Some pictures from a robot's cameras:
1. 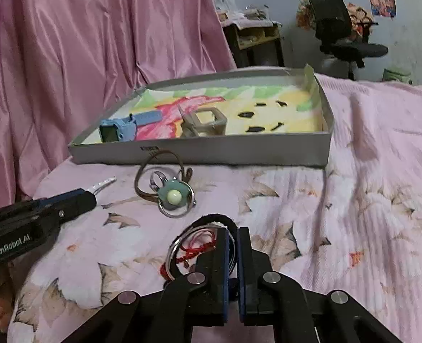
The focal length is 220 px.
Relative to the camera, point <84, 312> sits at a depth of 9.6 centimeters.
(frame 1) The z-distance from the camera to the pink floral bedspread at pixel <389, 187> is 14.2 centimeters.
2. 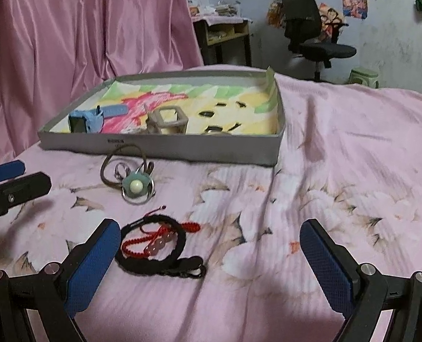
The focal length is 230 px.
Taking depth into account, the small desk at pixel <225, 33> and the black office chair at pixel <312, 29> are 77.3 centimeters apart.
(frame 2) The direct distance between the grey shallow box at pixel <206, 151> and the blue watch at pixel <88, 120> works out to 17.1 centimeters.
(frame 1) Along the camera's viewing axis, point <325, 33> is 121.7 centimeters out.
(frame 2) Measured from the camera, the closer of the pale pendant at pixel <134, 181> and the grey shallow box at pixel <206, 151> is the pale pendant.
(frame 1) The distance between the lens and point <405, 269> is 7.9 centimeters.
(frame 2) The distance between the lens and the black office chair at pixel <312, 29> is 141.9 centimeters.
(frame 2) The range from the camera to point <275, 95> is 31.0 centimeters.
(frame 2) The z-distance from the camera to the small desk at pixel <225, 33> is 131.5 centimeters.
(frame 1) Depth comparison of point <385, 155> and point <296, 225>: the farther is point <385, 155>.
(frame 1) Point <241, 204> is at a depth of 17.4 centimeters.
